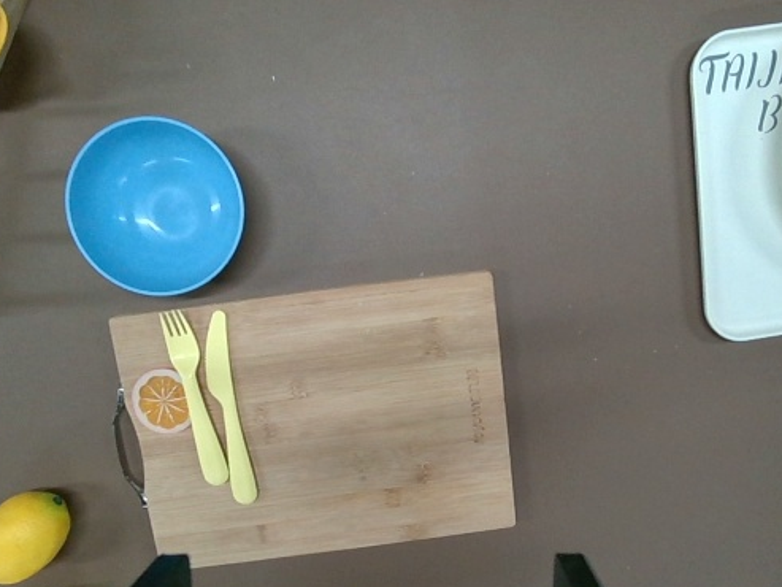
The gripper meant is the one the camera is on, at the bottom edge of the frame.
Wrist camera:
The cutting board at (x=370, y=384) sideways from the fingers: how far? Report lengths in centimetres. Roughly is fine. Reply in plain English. With respect to the gripper tips, the lateral displacement of the cutting board at (x=370, y=384) is 3 cm to the left.
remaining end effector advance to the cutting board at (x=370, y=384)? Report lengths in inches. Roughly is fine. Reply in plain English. Ignoring sideways offset, the cutting board at (x=370, y=384) is ahead of the fingertips along the approach axis by 15 in.
